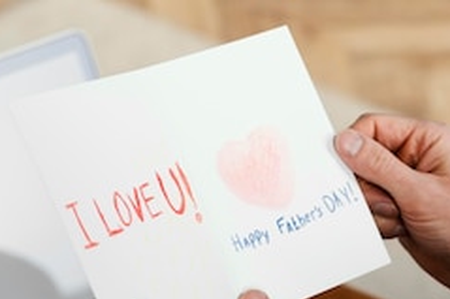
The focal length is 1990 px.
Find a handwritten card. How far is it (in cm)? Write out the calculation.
Location: (202, 190)
Edge pixels: (36, 160), (371, 217)
Span in pixels = √((371 - 36)² + (217 - 160)²) = 340 px
Physical span ≈ 20.8 cm
Depth = focal length · physical span / span in pixels = 1990 · 20.8 / 340 = 121.7 cm
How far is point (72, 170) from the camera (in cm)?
118.9
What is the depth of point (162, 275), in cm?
120.2
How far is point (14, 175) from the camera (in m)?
1.392
